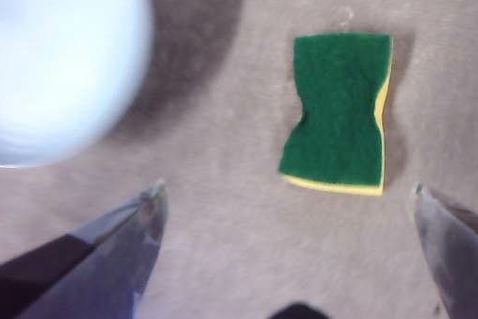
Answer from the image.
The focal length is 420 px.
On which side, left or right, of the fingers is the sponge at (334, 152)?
right
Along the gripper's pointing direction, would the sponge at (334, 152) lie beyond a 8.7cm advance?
yes
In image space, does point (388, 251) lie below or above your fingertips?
below
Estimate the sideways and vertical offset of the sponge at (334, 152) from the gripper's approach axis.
2.5cm right, 4.6cm down
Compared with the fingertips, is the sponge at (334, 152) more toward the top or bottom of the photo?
top
